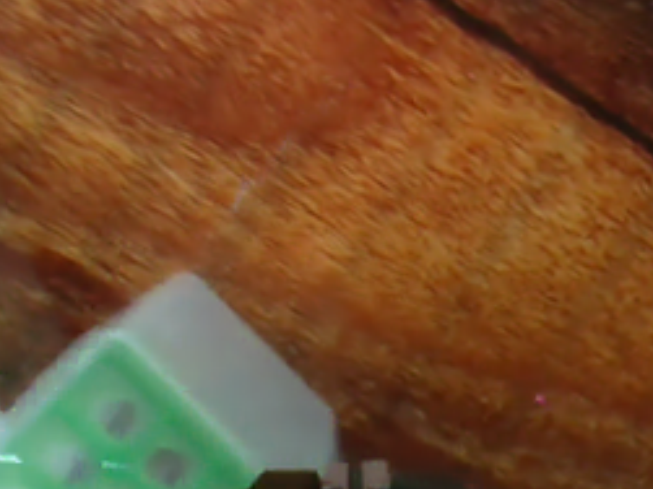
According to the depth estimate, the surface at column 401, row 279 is 42.3 cm from the camera.
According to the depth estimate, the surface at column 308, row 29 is 41.2 cm from the camera.
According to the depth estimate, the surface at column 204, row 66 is 41.5 cm from the camera.
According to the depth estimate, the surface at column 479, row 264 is 42.2 cm from the camera.
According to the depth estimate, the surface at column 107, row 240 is 42.4 cm from the camera.
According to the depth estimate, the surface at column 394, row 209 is 42.0 cm from the camera.
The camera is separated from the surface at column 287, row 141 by 41.7 cm.
